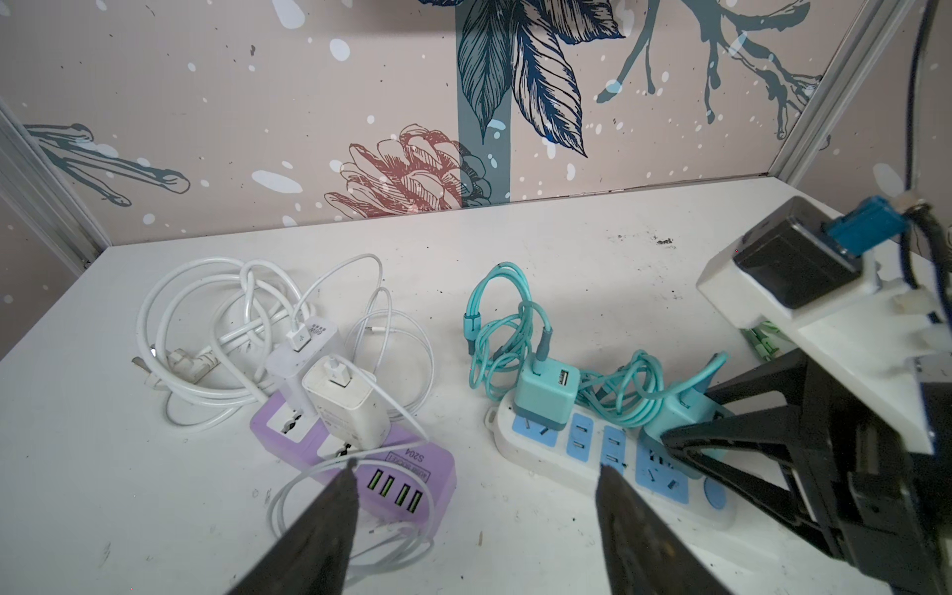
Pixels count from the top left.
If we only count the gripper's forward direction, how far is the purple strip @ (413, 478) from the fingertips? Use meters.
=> 0.084 m.
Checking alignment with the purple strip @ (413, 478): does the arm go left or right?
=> Left.
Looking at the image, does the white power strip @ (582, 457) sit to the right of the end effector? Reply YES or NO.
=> YES.
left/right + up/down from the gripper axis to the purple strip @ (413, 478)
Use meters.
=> 0.041 m to the left, 0.118 m down.
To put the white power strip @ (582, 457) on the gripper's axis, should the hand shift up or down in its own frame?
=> Down.
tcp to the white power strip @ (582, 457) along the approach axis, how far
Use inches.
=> 4.0 in.
